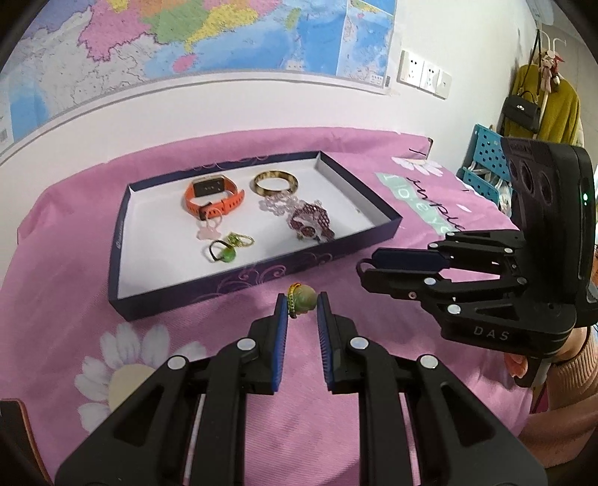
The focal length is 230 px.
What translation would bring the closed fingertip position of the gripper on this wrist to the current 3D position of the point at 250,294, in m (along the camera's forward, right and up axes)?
(0.057, -0.042, -0.010)

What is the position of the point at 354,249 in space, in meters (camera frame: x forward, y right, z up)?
(0.233, 0.055, -0.008)

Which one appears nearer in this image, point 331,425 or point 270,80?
point 331,425

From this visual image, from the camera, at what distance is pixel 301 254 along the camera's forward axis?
0.632 feet

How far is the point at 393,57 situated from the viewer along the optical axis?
366 millimetres

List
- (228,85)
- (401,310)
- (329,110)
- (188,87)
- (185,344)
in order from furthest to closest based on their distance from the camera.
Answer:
1. (329,110)
2. (228,85)
3. (188,87)
4. (401,310)
5. (185,344)

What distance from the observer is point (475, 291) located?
9.7cm

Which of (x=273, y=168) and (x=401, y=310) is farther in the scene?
(x=273, y=168)

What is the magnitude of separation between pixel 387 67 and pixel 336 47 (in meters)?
0.146

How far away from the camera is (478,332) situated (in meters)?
0.081

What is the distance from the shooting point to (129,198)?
23.1cm

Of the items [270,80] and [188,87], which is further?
[270,80]

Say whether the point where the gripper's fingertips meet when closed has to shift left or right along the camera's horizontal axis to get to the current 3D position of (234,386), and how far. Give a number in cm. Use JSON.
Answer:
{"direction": "left", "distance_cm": 2.0}

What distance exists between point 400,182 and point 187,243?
1.113 ft

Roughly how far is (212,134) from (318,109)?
21.0cm

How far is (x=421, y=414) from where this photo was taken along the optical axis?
1.95 inches

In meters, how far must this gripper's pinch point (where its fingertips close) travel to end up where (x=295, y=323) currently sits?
0.053

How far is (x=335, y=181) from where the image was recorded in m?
0.336

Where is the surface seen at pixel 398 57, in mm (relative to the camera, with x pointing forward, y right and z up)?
(369, 228, 428)

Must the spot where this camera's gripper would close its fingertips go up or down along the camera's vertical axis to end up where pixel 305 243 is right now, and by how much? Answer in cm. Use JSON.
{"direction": "up", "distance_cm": 3.3}

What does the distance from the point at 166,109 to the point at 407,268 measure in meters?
0.387

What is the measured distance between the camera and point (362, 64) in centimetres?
35.9

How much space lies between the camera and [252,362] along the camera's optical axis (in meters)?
0.075

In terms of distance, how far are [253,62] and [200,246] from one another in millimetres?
306

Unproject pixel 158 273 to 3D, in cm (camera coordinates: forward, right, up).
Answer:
(18.5, -13.4, -3.0)

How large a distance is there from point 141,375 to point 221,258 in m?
0.128

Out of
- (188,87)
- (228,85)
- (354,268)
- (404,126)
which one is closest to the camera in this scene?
(354,268)
